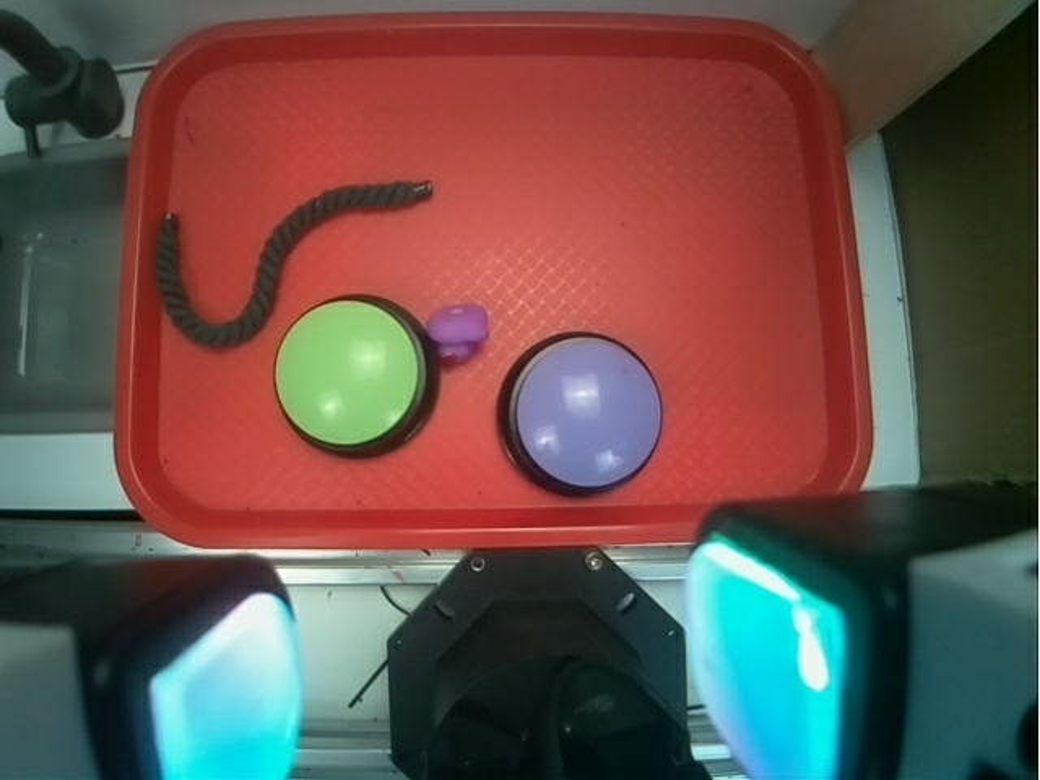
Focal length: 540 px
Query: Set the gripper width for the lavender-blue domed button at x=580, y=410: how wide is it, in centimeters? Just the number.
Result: 8.0
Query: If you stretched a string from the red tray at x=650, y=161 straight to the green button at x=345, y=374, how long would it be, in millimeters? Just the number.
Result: 215
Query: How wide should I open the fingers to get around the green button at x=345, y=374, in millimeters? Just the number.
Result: 73
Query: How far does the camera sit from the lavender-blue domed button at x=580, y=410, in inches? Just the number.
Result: 10.6
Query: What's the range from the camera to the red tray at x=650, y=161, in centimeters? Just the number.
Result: 31.1
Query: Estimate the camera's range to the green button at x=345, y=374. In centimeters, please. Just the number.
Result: 26.1
